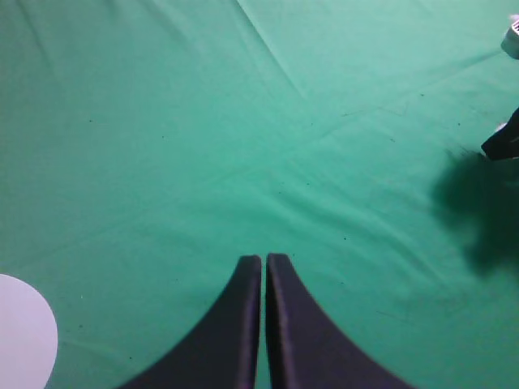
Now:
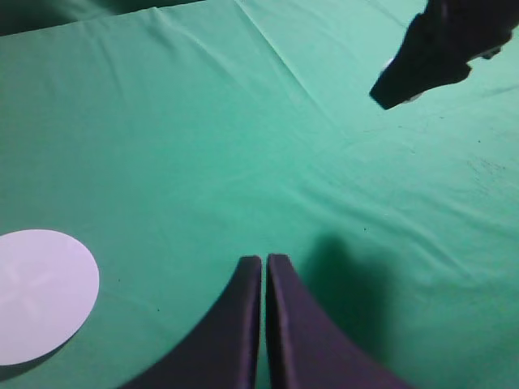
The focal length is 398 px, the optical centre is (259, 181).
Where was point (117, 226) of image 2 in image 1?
[70, 257]
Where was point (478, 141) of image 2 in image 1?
[458, 124]
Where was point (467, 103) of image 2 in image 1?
[448, 74]
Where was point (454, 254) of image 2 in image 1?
[431, 261]
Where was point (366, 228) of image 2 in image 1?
[345, 238]
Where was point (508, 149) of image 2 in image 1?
[486, 132]
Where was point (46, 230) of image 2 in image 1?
out of view
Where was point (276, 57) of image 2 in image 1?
[240, 12]
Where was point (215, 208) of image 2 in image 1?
[182, 225]
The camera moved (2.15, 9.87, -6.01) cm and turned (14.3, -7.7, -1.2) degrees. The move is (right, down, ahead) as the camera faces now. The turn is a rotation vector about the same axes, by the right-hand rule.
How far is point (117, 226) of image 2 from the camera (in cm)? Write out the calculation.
Match in image 1: (70, 257)
Lens distortion: small
With the camera's turn undone = (70, 257) rotated by (-14.3, 7.7, 1.2) degrees = (117, 356)
Shift in y = 356 − 226 = 130 px
Pixels from centre = 356 − 181 = 175 px
Depth = (focal length × move down − pixels from centre × move ahead) ÷ shift = (398 × 9.87 − 175 × (-6.01)) ÷ 130 = (3928.26 − (-1051.75)) ÷ 130 = 4980.01 ÷ 130 = 38.3 cm
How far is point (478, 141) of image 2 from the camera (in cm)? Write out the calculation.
Match in image 1: (458, 124)
Lens distortion: small
With the camera's turn undone = (458, 124) rotated by (-14.3, 7.7, 1.2) degrees = (530, 229)
Shift in y = 229 − 141 = 88 px
Pixels from centre = 229 − 181 = 48 px
Depth = (focal length × move down − pixels from centre × move ahead) ÷ shift = (398 × 9.87 − 48 × (-6.01)) ÷ 88 = (3928.26 − (-288.48)) ÷ 88 = 4216.74 ÷ 88 = 47.9 cm
